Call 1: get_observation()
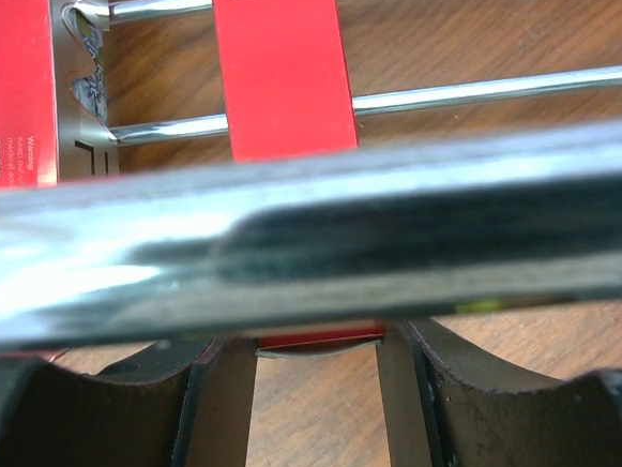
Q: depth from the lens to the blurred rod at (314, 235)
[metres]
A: 0.066 metres.
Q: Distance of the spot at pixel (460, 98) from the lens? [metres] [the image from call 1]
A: 0.205 metres.
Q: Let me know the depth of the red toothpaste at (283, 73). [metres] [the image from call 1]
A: 0.132 metres.
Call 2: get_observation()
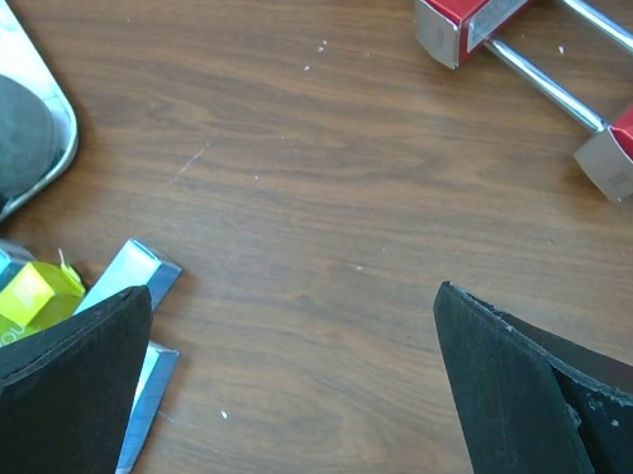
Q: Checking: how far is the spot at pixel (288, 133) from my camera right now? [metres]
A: 0.387 metres.
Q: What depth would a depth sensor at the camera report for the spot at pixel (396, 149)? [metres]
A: 0.368 metres.
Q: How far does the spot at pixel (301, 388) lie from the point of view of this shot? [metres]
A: 0.341 metres.
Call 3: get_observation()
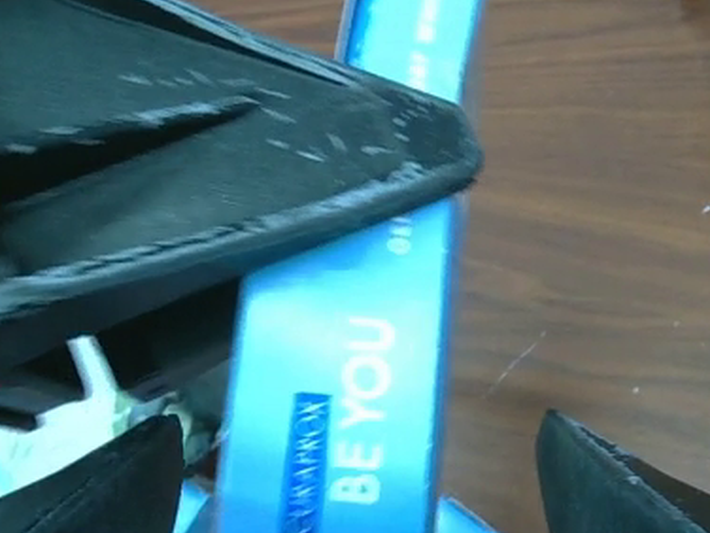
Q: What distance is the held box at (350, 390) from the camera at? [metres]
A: 0.117 metres.
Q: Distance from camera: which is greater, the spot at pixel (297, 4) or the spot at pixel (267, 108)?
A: The spot at pixel (297, 4).
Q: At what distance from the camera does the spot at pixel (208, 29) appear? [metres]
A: 0.124 metres.
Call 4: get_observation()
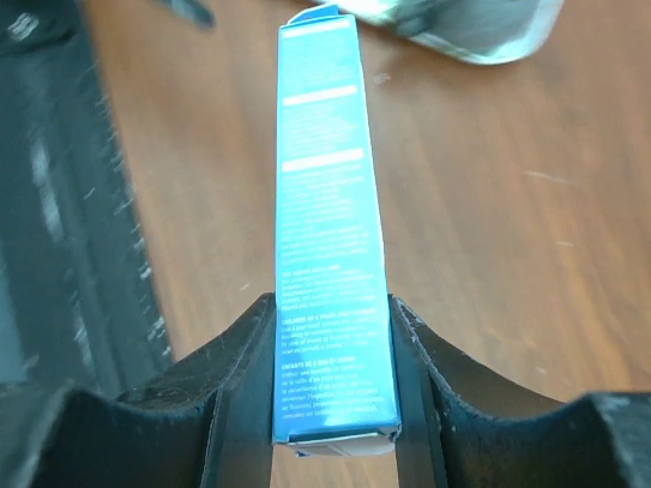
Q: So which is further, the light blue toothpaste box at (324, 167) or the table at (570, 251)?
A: The table.
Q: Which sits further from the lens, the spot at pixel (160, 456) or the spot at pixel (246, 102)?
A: The spot at pixel (246, 102).
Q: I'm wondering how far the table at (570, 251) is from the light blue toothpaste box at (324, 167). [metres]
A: 0.312 metres.
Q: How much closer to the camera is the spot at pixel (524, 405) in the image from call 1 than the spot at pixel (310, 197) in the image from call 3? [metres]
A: 0.073 metres.
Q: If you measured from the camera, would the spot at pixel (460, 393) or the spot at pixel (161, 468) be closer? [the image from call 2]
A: The spot at pixel (460, 393).
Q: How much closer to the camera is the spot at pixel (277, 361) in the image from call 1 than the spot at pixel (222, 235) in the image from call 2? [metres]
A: 0.164 metres.
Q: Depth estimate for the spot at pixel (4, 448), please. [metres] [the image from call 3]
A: 0.458 metres.
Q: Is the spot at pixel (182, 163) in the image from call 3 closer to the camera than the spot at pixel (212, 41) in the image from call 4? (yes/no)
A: Yes.
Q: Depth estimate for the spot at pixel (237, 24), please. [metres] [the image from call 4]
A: 0.405 metres.
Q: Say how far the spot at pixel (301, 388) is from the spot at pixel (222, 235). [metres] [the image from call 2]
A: 0.127 metres.
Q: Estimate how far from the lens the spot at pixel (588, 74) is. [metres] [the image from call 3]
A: 0.424 metres.
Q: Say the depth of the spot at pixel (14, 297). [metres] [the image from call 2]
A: 0.357 metres.
